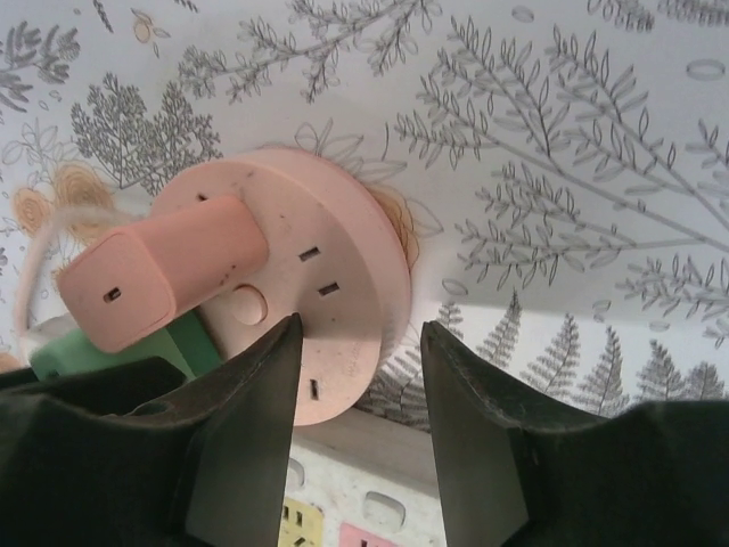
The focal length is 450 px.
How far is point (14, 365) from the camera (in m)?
0.296
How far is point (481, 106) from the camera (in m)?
0.133
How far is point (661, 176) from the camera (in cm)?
12.2
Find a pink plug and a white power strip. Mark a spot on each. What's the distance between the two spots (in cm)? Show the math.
Pink plug: pixel (153, 268), depth: about 10.9 cm
White power strip: pixel (360, 479), depth: about 16.3 cm
Difference across the image: about 9.1 cm
Depth difference = 16.3 - 10.9 = 5.4 cm
Straight-line distance = sqrt(difference across the image^2 + depth difference^2) = sqrt(9.1^2 + 5.4^2) = 10.6 cm
